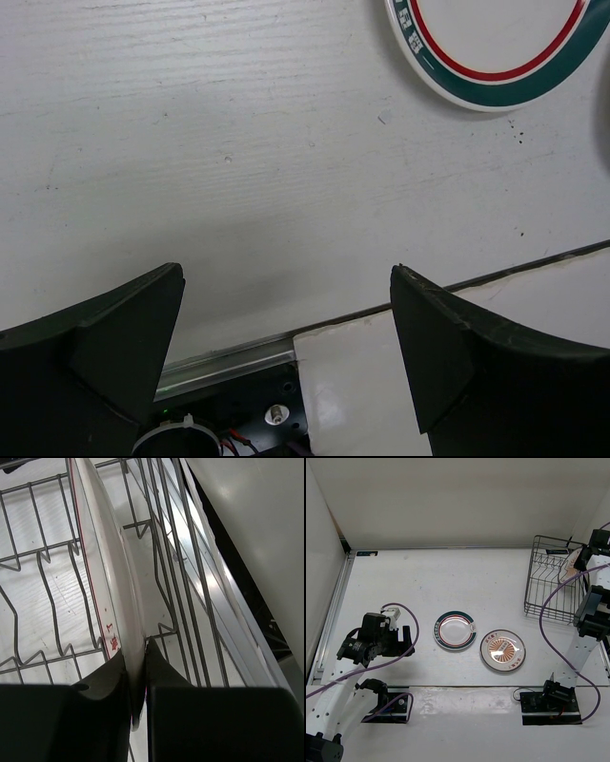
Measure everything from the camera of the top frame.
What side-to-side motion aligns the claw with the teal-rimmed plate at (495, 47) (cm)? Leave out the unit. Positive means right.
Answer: 13.8
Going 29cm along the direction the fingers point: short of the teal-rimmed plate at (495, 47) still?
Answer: no
